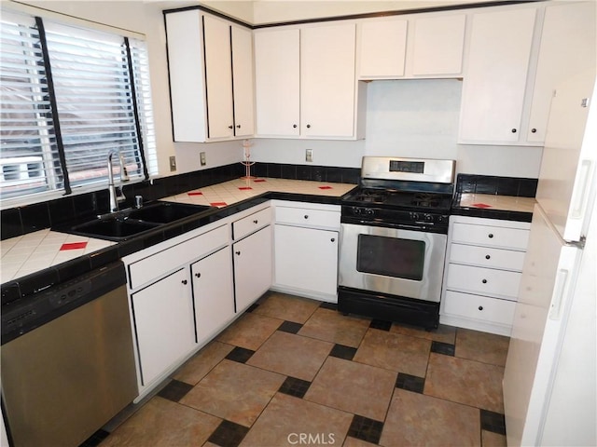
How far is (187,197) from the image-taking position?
301cm

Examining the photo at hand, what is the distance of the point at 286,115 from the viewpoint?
3451mm

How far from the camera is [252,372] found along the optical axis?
247cm

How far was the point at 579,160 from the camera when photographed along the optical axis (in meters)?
1.25

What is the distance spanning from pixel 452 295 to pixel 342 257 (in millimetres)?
858

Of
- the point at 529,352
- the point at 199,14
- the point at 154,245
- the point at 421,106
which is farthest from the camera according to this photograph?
the point at 421,106

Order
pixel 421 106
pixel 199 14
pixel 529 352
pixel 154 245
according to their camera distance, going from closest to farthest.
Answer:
pixel 529 352, pixel 154 245, pixel 199 14, pixel 421 106

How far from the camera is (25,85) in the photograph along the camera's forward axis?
2.04 meters

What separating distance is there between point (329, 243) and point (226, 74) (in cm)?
157

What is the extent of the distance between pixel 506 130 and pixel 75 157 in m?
2.85

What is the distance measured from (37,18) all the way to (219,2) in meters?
1.27

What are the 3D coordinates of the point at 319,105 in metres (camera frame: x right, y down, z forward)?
(0.17, -0.98, 3.31)

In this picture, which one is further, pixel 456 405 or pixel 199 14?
pixel 199 14

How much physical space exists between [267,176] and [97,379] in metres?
2.50

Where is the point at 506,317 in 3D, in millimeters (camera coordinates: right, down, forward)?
(1476, 667, 2826)

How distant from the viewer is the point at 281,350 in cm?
271

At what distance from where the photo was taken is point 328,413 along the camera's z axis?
7.07ft

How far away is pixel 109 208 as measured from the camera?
8.42ft

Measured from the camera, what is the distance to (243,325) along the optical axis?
9.91ft

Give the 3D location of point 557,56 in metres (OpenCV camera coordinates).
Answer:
(1.70, -1.10, 2.61)

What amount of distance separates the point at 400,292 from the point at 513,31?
1.96m

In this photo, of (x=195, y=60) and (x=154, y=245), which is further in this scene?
(x=195, y=60)
